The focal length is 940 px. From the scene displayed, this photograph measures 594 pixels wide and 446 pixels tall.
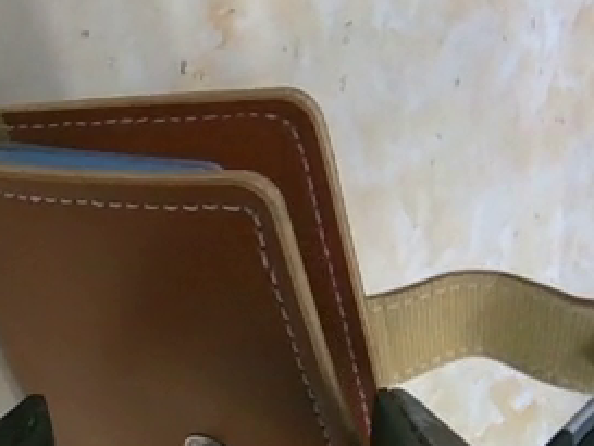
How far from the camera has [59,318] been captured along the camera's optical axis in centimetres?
15.4

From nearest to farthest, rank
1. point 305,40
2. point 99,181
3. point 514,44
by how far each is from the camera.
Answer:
point 99,181 → point 305,40 → point 514,44

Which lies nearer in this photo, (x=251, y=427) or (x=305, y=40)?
(x=251, y=427)

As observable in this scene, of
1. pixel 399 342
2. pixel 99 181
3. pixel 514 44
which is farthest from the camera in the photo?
pixel 514 44

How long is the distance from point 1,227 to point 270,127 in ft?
0.154

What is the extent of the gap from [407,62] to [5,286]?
16.1 cm

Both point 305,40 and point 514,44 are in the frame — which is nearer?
point 305,40

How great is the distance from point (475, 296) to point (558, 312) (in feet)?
0.044

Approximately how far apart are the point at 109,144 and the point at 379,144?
0.444ft

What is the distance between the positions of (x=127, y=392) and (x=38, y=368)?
0.023 m

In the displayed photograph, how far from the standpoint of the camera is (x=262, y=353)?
5.25 inches

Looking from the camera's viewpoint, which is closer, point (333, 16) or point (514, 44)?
point (333, 16)

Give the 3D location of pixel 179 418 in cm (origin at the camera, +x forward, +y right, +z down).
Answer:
(15.4, -2.0, 3.3)

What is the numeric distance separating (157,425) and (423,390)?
17.6 cm

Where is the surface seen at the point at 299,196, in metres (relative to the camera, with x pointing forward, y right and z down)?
(0.138, 0.000, -0.004)

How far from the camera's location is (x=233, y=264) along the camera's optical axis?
0.410 ft

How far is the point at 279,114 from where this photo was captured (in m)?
0.135

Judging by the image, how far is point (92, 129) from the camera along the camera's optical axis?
0.155 m

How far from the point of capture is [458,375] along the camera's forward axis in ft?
1.107

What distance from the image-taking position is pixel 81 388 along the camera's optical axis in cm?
16.4

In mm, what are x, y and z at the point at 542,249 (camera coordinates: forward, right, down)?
(379, 95, 11)

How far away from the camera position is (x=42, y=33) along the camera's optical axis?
180 mm

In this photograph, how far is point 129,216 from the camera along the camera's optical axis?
0.423 ft
